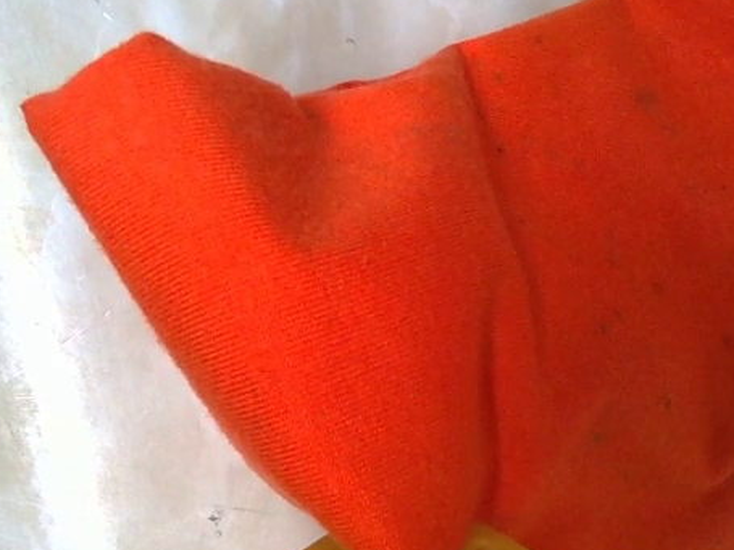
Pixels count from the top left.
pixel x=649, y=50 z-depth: 13.5 cm
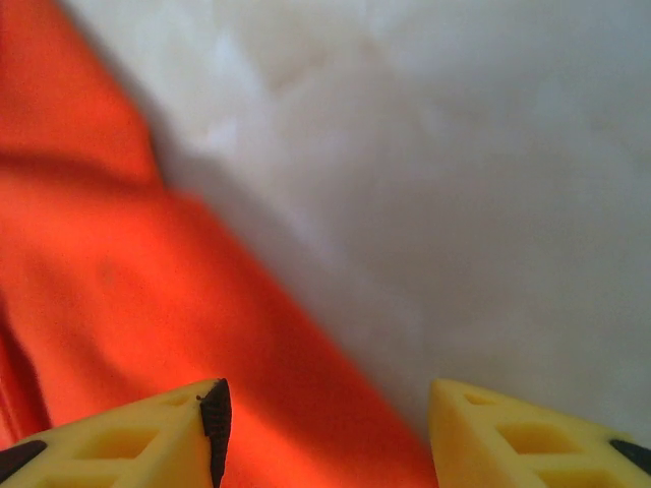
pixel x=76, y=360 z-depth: 12.5 cm
